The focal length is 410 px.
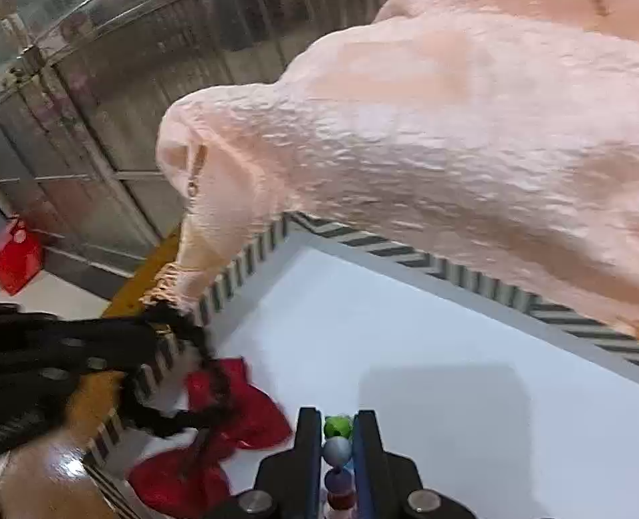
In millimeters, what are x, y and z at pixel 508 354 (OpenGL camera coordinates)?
(109, -52, -213)

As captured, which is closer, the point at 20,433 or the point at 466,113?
the point at 20,433

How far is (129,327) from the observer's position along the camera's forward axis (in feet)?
0.533

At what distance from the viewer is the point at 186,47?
2.137ft

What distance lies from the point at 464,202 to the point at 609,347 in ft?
0.378

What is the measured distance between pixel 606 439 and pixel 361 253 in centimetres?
19.3

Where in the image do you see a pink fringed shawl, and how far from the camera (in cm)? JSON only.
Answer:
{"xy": [547, 140], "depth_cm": 18.8}

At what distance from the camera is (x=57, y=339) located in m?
0.135

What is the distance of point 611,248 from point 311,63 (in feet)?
0.807

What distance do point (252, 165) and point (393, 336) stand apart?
171 mm

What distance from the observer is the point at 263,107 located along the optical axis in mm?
273

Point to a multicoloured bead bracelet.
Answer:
[337,473]

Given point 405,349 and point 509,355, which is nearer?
point 509,355

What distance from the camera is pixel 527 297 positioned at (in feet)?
0.657

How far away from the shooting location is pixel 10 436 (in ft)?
0.258

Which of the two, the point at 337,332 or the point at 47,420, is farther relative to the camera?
the point at 337,332

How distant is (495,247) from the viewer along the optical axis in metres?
0.235

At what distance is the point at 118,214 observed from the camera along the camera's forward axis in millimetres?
1337

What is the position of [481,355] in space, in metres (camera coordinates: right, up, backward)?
(0.094, -0.054, -0.218)

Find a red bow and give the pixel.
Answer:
(220, 434)
